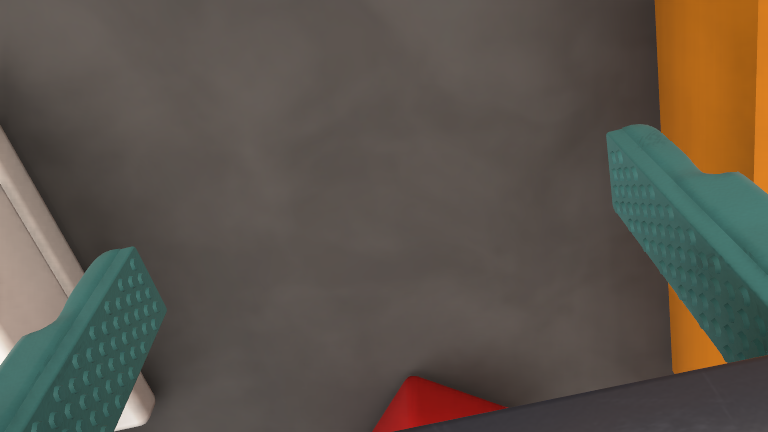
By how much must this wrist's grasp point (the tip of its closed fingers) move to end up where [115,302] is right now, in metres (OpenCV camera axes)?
(-0.055, 0.016, -0.014)

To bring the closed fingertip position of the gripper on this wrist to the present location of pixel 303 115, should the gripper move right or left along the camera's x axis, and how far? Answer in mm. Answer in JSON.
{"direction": "left", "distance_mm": 22}

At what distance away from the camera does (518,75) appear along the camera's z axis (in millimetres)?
196

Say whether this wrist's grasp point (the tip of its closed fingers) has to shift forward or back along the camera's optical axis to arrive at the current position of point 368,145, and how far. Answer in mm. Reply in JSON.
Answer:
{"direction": "forward", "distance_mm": 52}

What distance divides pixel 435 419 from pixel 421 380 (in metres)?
0.019

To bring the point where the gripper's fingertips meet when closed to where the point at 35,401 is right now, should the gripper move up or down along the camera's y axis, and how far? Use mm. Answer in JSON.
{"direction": "down", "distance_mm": 29}

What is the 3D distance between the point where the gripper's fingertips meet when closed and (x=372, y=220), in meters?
0.065

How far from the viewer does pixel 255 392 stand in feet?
0.830

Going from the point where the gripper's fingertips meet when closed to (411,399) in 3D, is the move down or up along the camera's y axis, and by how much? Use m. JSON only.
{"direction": "down", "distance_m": 0.065}

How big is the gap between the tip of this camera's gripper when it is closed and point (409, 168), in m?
0.060

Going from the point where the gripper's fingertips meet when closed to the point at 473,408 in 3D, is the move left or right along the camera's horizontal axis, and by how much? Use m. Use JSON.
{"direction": "right", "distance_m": 0.037}

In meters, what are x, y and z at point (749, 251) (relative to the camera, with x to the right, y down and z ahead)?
(0.054, 0.005, 0.095)

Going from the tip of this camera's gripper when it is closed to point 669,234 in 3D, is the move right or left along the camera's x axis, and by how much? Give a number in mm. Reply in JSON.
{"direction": "right", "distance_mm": 53}

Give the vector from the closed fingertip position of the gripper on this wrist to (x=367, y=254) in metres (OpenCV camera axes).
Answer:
(-0.003, 0.011, 0.072)

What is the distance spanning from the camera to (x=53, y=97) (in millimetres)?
195

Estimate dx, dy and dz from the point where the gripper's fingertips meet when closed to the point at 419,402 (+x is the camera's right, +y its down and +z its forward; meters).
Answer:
(0.016, 0.066, 0.083)

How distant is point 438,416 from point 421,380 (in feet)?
0.056

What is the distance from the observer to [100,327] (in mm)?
131

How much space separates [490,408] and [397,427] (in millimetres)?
39

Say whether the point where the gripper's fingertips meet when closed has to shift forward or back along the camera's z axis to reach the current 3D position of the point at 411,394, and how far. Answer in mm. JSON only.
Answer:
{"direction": "forward", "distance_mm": 87}
